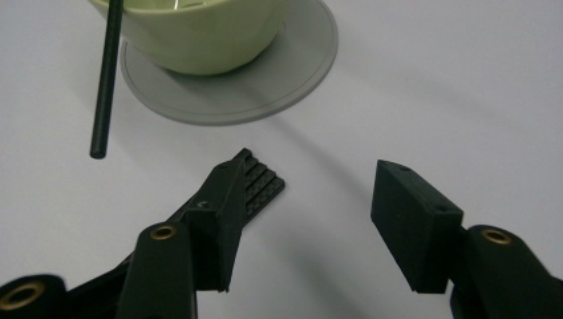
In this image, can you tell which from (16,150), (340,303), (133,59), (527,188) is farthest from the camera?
(133,59)

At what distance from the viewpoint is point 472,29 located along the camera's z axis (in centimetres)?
21.4

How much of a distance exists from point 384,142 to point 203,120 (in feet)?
0.362

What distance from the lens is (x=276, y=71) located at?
7.67 inches

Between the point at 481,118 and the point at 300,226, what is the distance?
5.14 inches

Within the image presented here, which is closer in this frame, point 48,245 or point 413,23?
point 48,245

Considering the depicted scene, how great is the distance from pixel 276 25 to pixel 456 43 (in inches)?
5.32

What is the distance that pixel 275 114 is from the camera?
0.183m

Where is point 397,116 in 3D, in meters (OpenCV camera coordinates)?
(0.073, -0.027, 0.179)

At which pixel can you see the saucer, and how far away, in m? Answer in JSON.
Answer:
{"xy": [292, 73], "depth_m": 0.193}

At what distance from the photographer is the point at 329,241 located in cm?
14.5

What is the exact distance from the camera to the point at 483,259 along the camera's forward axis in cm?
5.7

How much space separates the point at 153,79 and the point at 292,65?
0.096m

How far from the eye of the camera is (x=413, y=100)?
0.607 ft

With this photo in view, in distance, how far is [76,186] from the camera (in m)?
0.165

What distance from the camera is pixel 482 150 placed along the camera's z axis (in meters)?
0.166

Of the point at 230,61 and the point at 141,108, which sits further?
the point at 141,108

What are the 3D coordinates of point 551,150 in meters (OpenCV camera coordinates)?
(0.155, -0.005, 0.164)

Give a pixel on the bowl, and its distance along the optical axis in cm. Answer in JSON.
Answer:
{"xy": [201, 40], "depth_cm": 14.4}
